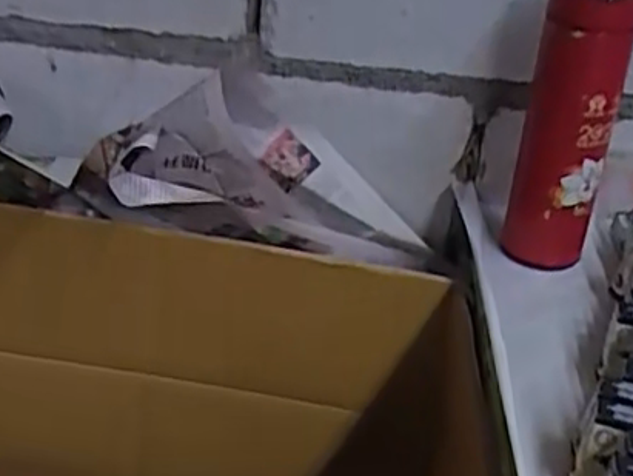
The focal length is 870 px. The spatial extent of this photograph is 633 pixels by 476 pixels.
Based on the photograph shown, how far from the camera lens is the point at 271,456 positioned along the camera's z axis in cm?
84.4

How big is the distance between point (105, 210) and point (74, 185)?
0.111 ft

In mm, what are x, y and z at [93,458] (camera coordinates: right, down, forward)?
(-221, 218, 850)

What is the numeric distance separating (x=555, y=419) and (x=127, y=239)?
0.353 meters

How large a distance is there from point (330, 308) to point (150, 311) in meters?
0.156

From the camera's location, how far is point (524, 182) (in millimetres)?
733

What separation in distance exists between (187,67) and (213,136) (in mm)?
79

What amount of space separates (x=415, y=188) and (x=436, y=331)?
0.491 ft

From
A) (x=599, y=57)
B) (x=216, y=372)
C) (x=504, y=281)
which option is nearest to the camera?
(x=599, y=57)

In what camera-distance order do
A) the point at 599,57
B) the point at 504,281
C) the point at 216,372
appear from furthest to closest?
the point at 216,372 → the point at 504,281 → the point at 599,57

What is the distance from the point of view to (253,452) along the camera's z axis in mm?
842

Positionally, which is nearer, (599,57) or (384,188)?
(599,57)

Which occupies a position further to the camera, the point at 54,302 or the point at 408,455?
the point at 408,455

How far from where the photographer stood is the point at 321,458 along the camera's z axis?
33.19 inches

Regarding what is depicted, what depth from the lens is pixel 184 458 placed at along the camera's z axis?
0.848 m

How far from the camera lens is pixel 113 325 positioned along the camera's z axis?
75.6 cm

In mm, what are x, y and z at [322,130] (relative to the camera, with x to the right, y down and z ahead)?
(5, -94, 753)

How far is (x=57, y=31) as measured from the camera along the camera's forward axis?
2.357 feet

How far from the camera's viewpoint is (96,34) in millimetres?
726

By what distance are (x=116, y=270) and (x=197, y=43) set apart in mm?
213

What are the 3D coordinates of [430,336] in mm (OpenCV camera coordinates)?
(98, 85, 757)

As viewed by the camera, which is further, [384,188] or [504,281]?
[384,188]

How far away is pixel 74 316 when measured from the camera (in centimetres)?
75.1
